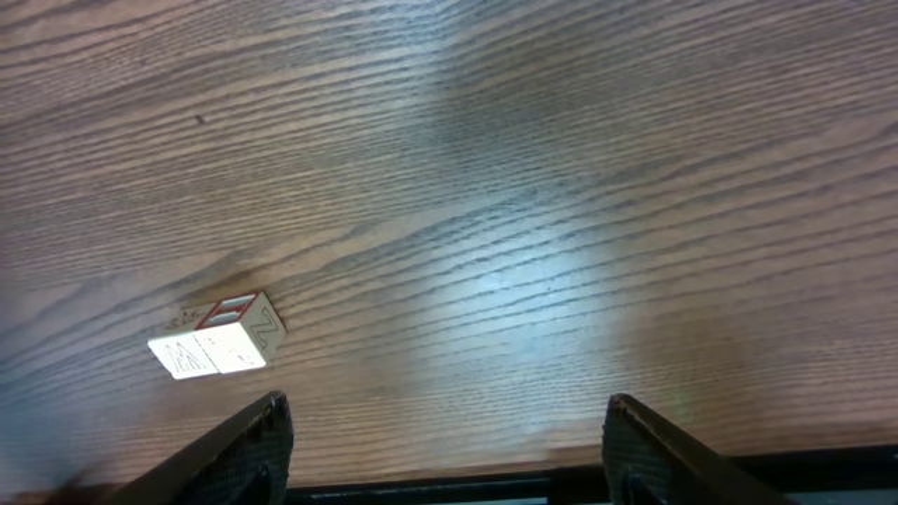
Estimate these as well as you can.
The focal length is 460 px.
**Question:** What distance lies between the white block near (222, 338) and the tips of the gripper?
**Answer:** 0.184 metres

